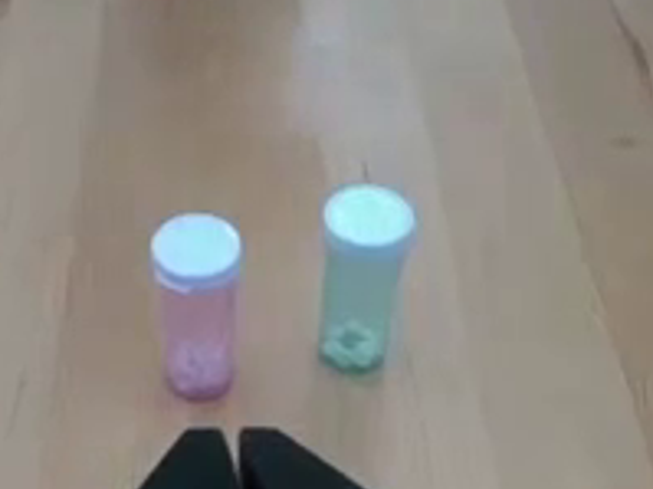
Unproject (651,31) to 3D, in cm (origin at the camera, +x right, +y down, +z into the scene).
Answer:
(14.3, -9.6, 52.1)

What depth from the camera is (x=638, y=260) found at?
412 mm

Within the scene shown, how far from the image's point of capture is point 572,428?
1.165 ft

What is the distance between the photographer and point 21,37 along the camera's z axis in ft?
1.631

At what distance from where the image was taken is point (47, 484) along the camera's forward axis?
322mm

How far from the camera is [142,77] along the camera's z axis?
478 mm

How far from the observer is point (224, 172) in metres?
0.434

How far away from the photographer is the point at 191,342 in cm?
33.1

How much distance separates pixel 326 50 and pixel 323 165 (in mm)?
80

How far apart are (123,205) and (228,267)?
0.122 meters

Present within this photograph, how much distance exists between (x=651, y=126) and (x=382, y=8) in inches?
5.36

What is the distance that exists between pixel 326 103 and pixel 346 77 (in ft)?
0.070

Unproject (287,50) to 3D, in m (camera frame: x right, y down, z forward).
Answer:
(-0.020, -0.088, 0.497)

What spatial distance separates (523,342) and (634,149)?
4.76 inches

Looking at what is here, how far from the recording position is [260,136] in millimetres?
453

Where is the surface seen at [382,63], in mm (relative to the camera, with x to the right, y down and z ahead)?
(22, -80, 493)

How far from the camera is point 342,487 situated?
94 mm

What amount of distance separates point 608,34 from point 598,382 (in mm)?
207
